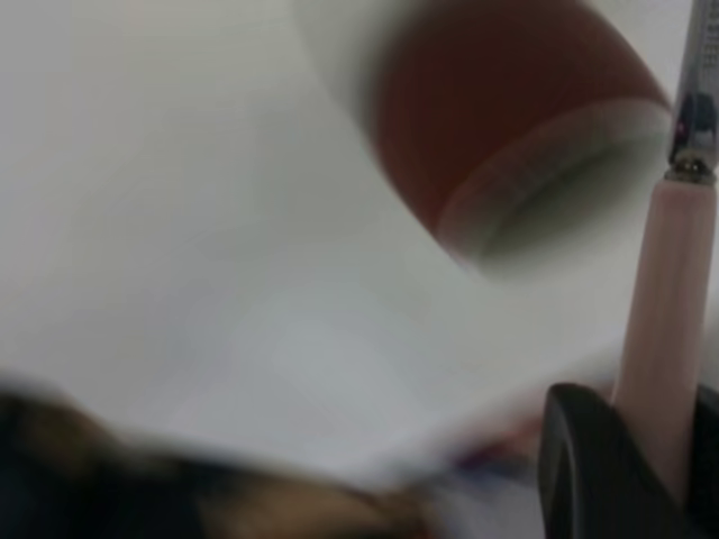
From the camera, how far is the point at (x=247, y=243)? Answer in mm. 316 millimeters
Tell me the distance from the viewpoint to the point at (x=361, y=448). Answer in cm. 56.5 centimeters
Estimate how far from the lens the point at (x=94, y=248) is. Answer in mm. 281 millimeters
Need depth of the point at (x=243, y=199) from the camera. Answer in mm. 293 millimeters
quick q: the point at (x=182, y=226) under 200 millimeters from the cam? No
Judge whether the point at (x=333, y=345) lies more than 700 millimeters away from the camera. No
